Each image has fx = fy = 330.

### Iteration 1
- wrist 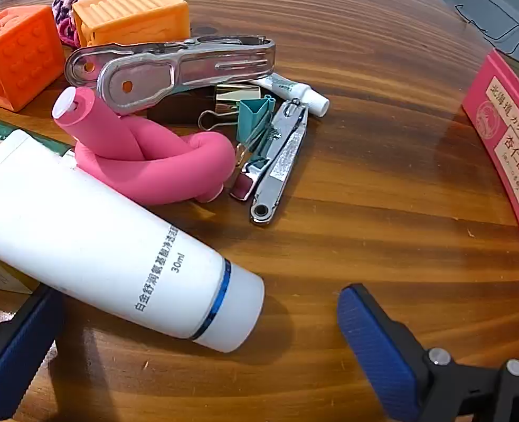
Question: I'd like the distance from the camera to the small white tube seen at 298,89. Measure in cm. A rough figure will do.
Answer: 17


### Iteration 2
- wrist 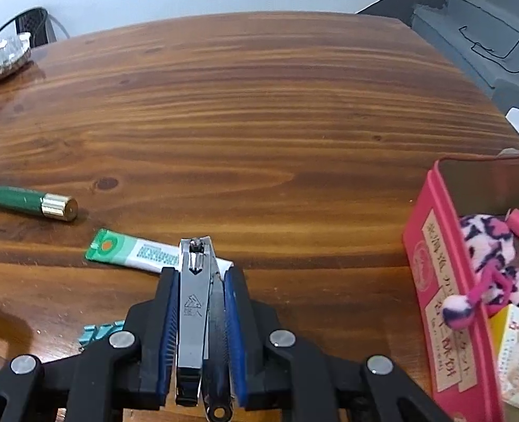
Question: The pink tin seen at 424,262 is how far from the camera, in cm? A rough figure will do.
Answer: 16

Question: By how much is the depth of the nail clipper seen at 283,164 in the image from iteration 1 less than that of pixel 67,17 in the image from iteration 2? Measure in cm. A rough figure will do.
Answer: 138

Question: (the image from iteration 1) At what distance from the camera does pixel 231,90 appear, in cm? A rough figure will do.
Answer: 15

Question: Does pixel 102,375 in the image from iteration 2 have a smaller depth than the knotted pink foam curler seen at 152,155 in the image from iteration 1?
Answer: yes

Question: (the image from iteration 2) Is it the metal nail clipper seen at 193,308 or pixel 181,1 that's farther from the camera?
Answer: pixel 181,1

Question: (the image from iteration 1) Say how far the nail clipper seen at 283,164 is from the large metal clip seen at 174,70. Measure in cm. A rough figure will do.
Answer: 6

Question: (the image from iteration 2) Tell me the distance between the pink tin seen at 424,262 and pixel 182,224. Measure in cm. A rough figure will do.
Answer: 15

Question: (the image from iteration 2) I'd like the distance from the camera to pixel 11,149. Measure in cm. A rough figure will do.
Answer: 28

